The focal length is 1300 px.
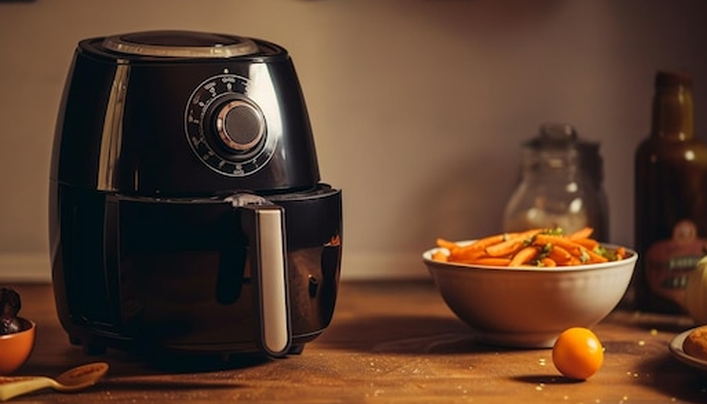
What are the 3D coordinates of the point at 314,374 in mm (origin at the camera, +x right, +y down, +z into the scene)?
(-37, 163, 1228)

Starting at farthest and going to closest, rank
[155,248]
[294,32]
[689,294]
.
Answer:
[294,32] > [689,294] > [155,248]

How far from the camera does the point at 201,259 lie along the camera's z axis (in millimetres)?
1155

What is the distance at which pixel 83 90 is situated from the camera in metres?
1.22

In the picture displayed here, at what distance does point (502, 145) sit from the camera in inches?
72.2

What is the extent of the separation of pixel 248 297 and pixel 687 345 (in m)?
0.41

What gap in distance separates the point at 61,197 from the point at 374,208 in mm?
675

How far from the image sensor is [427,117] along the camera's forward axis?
182 centimetres

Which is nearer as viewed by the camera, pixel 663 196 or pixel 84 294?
pixel 84 294

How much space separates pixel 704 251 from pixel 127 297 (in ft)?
2.39

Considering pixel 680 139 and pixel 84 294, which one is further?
pixel 680 139

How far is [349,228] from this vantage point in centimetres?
184

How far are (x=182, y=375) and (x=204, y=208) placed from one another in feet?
0.56

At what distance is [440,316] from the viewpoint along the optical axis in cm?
155

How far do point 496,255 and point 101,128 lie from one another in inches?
17.0

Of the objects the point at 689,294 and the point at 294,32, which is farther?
the point at 294,32

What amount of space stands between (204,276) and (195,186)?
0.08 m

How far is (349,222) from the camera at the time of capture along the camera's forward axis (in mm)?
1837

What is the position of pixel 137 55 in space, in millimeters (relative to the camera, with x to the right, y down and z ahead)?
(-200, -135, 1196)

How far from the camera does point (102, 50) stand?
1.23 meters

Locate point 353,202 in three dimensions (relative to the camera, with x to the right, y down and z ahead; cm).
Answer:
(0, 0, 183)

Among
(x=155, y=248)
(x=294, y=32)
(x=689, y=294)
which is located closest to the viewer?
(x=155, y=248)

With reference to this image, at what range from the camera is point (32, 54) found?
5.82 ft
